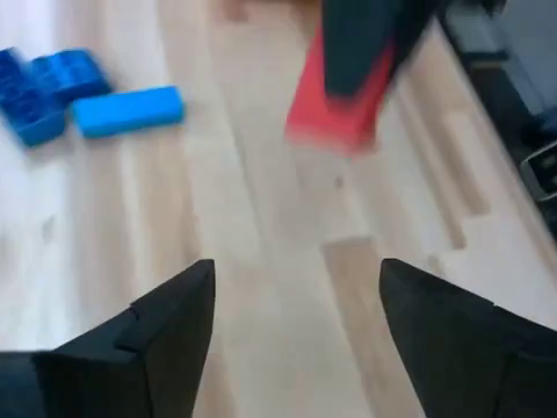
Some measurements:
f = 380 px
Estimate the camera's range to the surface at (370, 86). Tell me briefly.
The z-distance from the camera to the surface at (370, 86) is 0.132 m.
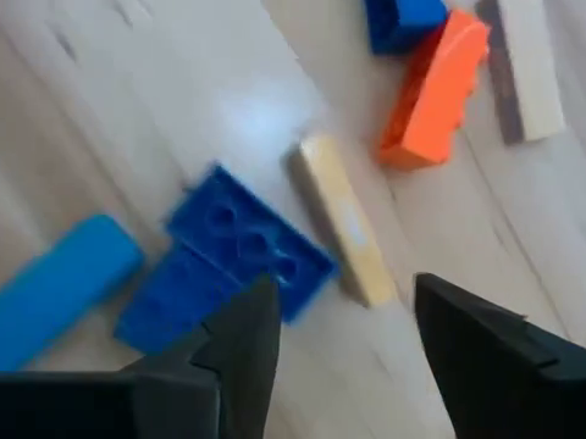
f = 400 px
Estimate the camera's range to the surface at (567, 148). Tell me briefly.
The z-distance from the camera to the surface at (567, 148) is 0.204 m.
